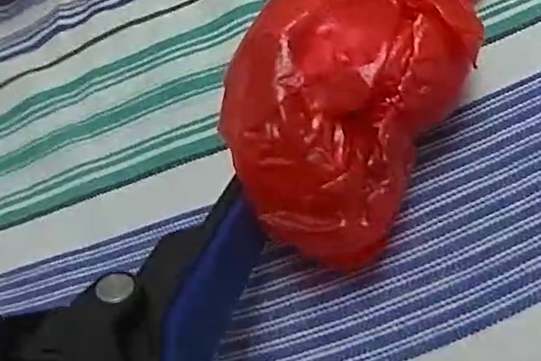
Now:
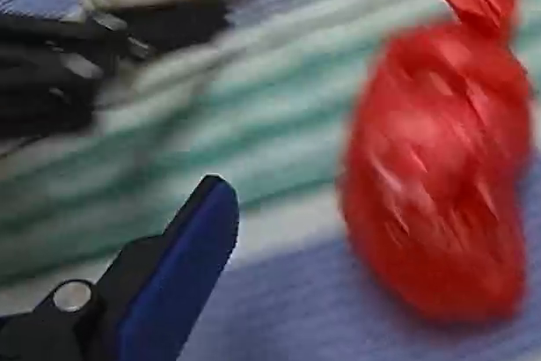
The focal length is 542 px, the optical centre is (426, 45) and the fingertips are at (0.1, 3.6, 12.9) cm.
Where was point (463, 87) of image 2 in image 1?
[402, 1]
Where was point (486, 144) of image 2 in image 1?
[409, 70]
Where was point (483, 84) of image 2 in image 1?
[424, 8]
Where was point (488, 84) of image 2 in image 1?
[429, 10]
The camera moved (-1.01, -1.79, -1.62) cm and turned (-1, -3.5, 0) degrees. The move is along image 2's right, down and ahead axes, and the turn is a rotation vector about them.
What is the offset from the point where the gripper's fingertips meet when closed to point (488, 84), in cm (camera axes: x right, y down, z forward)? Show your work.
In image 1: (429, 10)
Lens distortion: small
Corrected for the turn = (429, 10) rotated by (1, 3.5, 0) degrees = (462, 0)
Disparity in y = 0 − 84 = -84 px
Pixels from centre = 0 − 45 = -45 px
Depth = (focal length × move down − pixels from centre × move ahead) ÷ disparity = (542 × (-1.79) − (-45) × (-1.62)) ÷ (-84) = (-970.18 − 72.9) ÷ (-84) = -1043.08 ÷ (-84) = 12.4 cm
Right of the camera = (x − centre x) × depth ÷ focal length = (488 − 426) × 12.4 ÷ 542 = 1.4 cm
Down from the camera = (y − centre y) × depth ÷ focal length = (84 − 45) × 12.4 ÷ 542 = 0.9 cm
From the fingertips = (right, down, depth) − fingertips = (1.4, 0.9, 12.4) − (0.1, 3.6, 12.9) = (1.3, -2.7, -0.5) cm
Would closing now pinch that exact spot? no
